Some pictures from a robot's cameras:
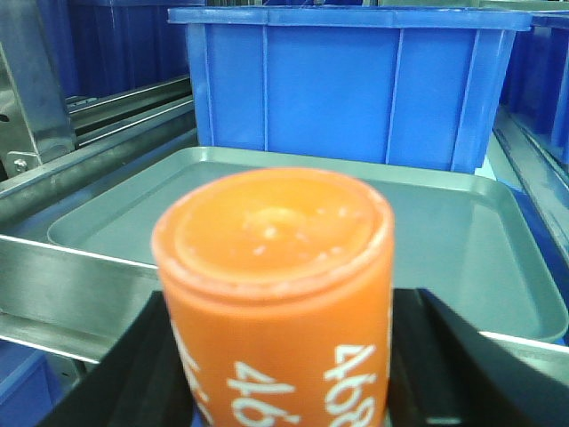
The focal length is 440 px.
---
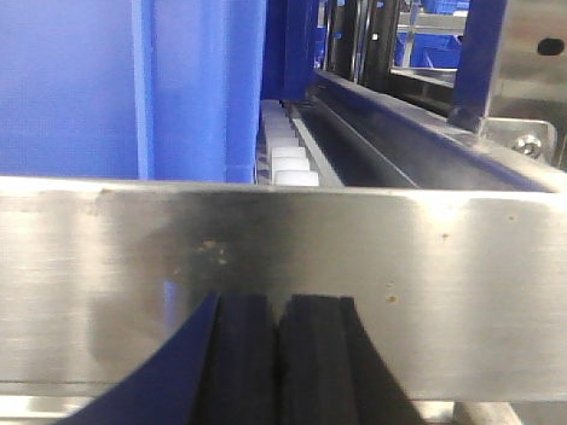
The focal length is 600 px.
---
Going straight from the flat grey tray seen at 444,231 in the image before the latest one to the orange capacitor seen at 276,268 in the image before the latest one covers 13.3 inches.
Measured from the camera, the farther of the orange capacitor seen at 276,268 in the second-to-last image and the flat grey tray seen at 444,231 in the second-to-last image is the flat grey tray.
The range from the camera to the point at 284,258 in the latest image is 6.9 inches.
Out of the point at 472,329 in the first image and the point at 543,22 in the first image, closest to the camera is the point at 472,329 in the first image.
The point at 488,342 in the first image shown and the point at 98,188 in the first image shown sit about 18.2 inches from each other.
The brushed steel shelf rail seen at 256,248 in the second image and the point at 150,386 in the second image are 3.7 inches apart.
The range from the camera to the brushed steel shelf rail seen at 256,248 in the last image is 6.9 inches.
